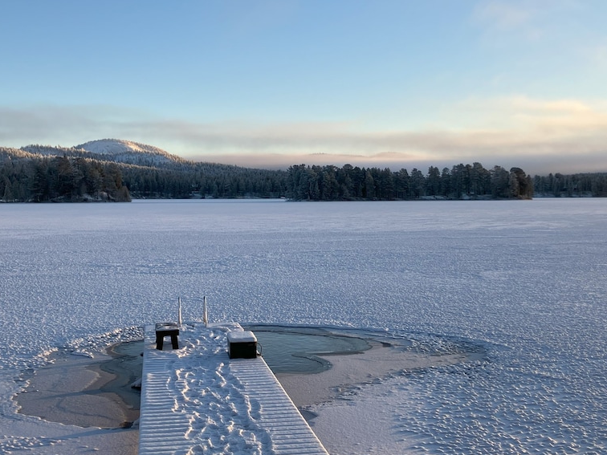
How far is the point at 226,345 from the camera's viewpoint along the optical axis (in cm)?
800

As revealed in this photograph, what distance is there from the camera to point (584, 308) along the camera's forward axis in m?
10.7

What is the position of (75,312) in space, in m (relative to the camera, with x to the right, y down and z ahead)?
(-3.72, 1.39, 10.53)

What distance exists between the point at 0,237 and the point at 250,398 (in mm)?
22305

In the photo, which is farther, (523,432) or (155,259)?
(155,259)

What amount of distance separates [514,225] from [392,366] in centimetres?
2664

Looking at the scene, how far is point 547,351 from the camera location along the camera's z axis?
813 cm

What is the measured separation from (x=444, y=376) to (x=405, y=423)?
62.3 inches

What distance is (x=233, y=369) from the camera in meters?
6.92

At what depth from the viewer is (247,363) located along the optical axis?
7.16 meters

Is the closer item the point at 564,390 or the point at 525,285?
the point at 564,390

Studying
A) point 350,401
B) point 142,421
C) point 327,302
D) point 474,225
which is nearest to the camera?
point 142,421

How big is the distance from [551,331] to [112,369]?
5.88m

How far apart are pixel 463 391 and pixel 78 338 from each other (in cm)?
521

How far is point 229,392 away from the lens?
6.10 metres

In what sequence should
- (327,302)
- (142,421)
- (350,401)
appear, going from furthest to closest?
1. (327,302)
2. (350,401)
3. (142,421)

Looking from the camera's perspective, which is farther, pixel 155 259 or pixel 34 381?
pixel 155 259

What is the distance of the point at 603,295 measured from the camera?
1182cm

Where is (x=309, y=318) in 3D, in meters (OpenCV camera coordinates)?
(0.09, 1.45, 10.27)

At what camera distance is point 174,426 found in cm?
517

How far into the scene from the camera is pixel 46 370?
7.39 meters

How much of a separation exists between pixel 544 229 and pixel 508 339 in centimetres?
2226

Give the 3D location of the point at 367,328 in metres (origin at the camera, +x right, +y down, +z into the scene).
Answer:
(0.93, 1.49, 9.60)
